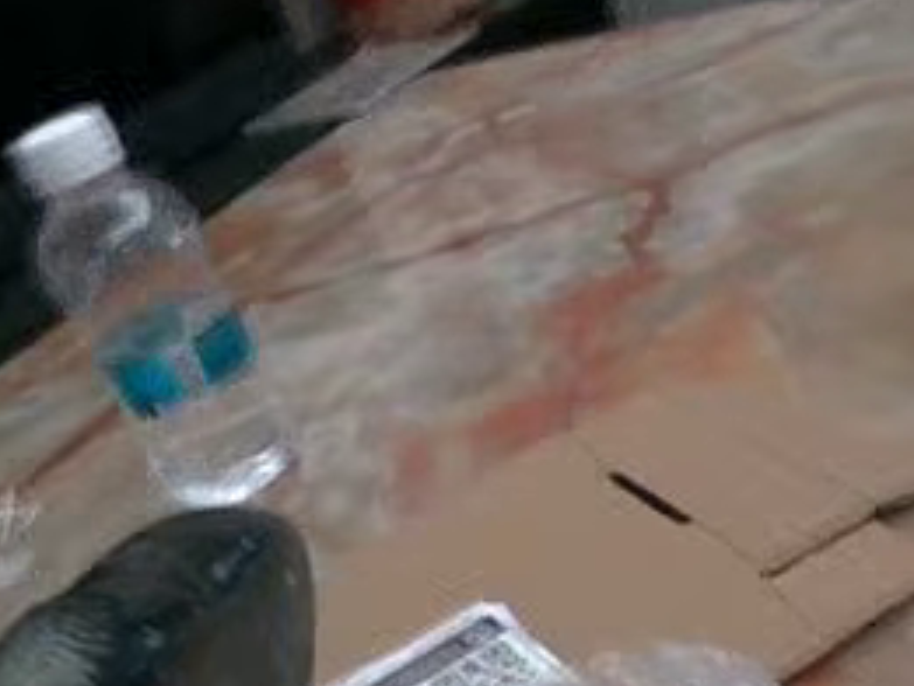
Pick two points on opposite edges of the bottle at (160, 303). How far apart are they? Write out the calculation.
Physical size ≈ 4.5 cm
Opposite edges: (90, 339), (215, 276)
Size in pixels = √((215 − 90)² + (339 − 276)²) = 140 px
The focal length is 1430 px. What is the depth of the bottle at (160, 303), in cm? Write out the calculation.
Depth = focal length × physical size / size in pixels = 1430 × 4.5 / 140 = 46.0 cm
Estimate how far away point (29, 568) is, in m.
0.504
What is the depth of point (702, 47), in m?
0.813
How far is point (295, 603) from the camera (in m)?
0.099
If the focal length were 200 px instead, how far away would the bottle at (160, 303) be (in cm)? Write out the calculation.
Depth = focal length × physical size / size in pixels = 200 × 4.5 / 140 = 6.4 cm
